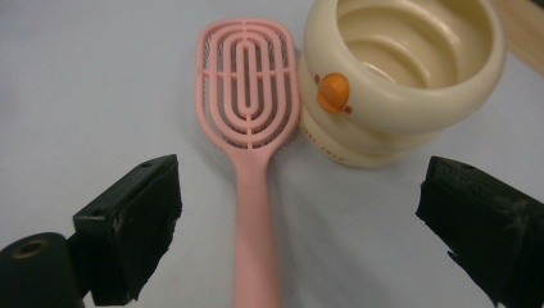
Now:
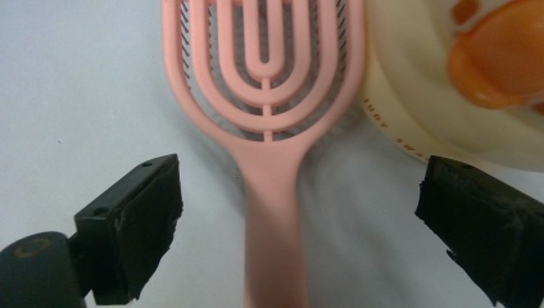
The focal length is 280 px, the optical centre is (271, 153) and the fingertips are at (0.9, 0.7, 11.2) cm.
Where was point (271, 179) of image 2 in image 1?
[252, 170]
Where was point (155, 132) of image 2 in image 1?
[180, 151]
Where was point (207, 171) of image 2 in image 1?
[211, 174]
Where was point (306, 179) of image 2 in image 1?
[273, 179]
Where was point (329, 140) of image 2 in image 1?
[286, 155]
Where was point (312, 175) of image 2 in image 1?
[276, 178]
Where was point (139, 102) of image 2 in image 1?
[170, 132]
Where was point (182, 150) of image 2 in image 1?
[196, 161]
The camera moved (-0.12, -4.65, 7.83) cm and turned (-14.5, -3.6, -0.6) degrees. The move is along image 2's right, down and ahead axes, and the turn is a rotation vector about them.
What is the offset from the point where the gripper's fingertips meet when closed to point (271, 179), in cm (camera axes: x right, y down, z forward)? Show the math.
In image 1: (252, 170)
Lens distortion: small
With the camera's turn undone = (252, 170) rotated by (14.5, 3.6, 0.6) degrees = (270, 98)
Shift in y = 98 - 179 = -81 px
Pixels from centre = 98 - 153 = -55 px
Depth = (focal length × move down - pixels from centre × move ahead) / shift = (280 × (-4.65) - (-55) × 7.83) / (-81) = (-1302 - (-430.65)) / (-81) = -871.35 / (-81) = 10.8 cm
Right of the camera = (x - centre x) × depth / focal length = (271 - 271) × 10.8 / 280 = 0.0 cm
Down from the camera = (y - centre y) × depth / focal length = (179 - 153) × 10.8 / 280 = 1.0 cm
From the fingertips = (right, down, depth) - fingertips = (0.0, 1.0, 10.8) - (0.9, 0.7, 11.2) = (-0.9, 0.3, -0.4) cm
Would the fingertips close on that exact spot? yes
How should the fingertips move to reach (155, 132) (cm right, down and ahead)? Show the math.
In image 1: (180, 151)
Lens distortion: small
With the camera's turn undone = (180, 151) rotated by (14.5, 3.6, 0.6) degrees = (197, 78)
Shift in y = 78 - 132 = -54 px
Pixels from centre = 78 - 153 = -75 px
Depth = (focal length × move down - pixels from centre × move ahead) / shift = (280 × (-4.65) - (-75) × 7.83) / (-54) = (-1302 - (-587.25)) / (-54) = -714.75 / (-54) = 13.2 cm
Right of the camera = (x - centre x) × depth / focal length = (155 - 271) × 13.2 / 280 = -5.5 cm
Down from the camera = (y - centre y) × depth / focal length = (132 - 153) × 13.2 / 280 = -1.0 cm
From the fingertips = (right, down, depth) - fingertips = (-5.5, -1.0, 13.2) - (0.9, 0.7, 11.2) = (-6.4, -1.7, 2.0) cm
Would the fingertips close on that exact spot? no
